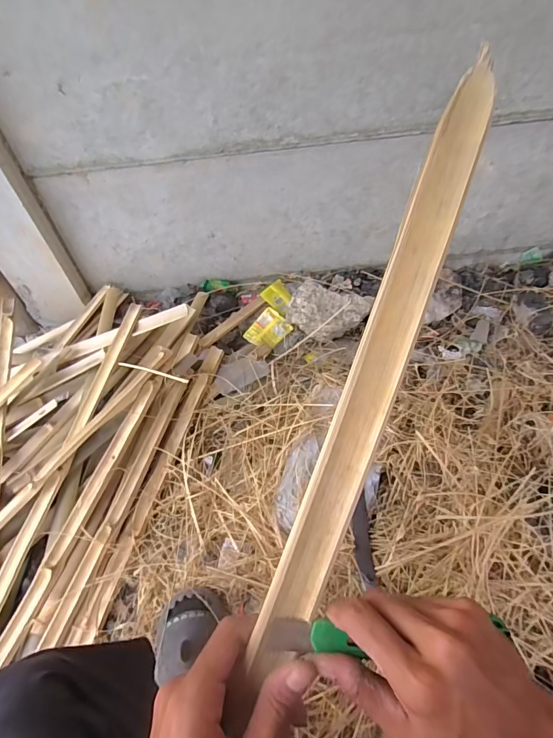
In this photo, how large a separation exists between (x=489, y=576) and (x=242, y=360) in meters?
0.72

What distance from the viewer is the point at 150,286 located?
1.24 meters

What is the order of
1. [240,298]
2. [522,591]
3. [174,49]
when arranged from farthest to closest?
[240,298]
[174,49]
[522,591]

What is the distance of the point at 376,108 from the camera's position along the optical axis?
91.2 centimetres

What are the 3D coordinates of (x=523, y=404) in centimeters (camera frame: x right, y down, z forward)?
(56.0, 8.1, 91.4)

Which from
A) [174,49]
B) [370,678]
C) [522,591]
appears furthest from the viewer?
[174,49]

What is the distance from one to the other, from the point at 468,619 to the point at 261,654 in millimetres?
132

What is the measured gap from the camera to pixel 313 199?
3.555ft

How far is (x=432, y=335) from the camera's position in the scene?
1137 millimetres

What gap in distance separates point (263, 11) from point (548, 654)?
49.81 inches

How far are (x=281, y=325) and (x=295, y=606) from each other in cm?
95.3

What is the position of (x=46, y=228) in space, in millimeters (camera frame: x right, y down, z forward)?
(-596, -364, 1045)

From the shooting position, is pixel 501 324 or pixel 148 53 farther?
pixel 501 324

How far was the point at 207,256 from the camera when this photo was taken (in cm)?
120.6

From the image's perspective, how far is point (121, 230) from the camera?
1.12m

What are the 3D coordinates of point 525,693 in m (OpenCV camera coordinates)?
(0.151, 0.196, 0.245)

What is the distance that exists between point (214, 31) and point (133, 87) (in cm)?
20.5

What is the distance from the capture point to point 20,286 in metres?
1.13

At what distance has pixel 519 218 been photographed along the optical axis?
118.4cm

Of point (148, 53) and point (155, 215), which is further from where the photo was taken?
point (155, 215)

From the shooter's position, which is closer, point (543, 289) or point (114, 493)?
point (114, 493)

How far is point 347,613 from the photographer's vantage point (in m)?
0.26

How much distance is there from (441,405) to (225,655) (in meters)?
0.74
